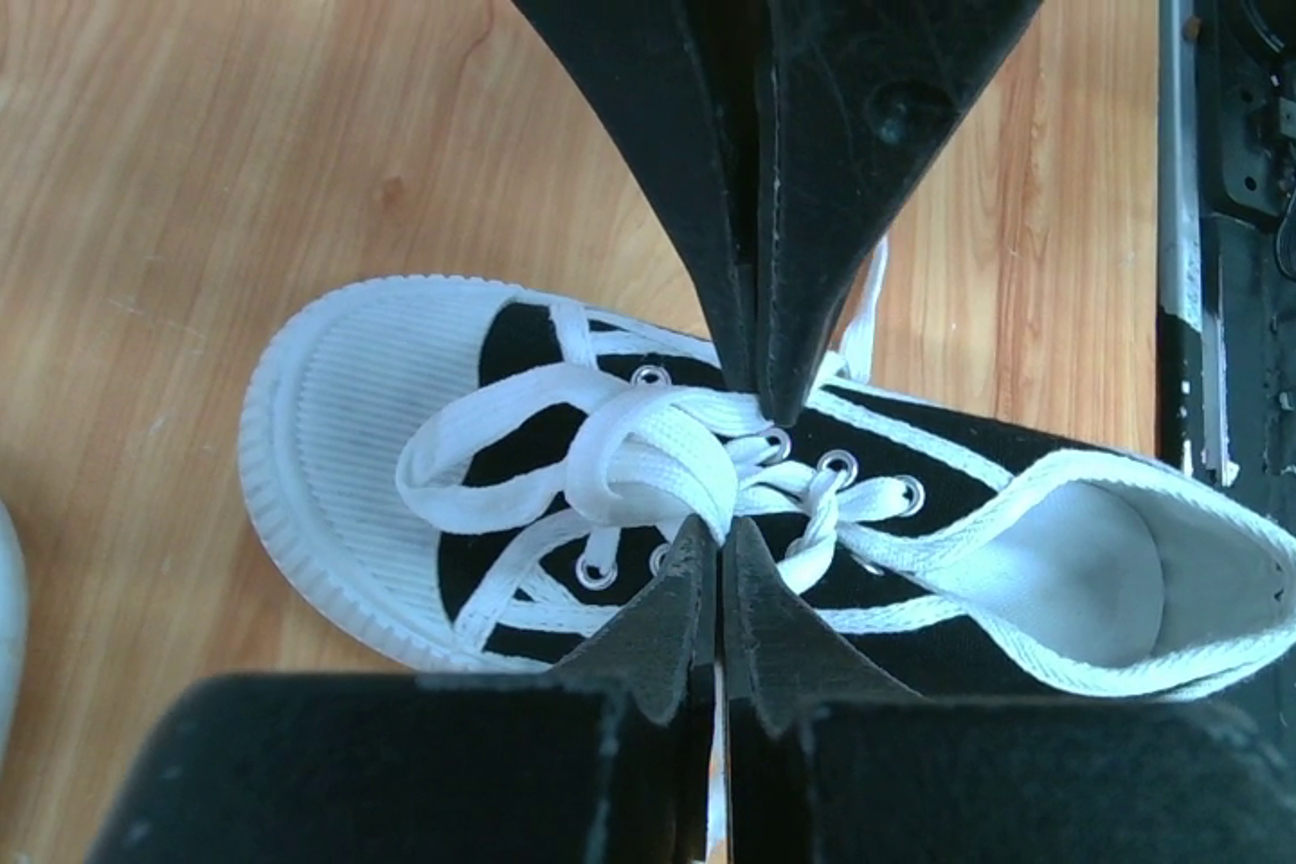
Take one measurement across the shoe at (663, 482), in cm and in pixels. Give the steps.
Physical span ≈ 21.5 cm
Opposite edges: (241, 462), (1249, 512)
Span in pixels = √((1249 - 241)² + (512 - 462)²) = 1009 px
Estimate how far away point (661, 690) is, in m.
0.07
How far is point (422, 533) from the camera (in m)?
0.16
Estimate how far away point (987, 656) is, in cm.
16.1
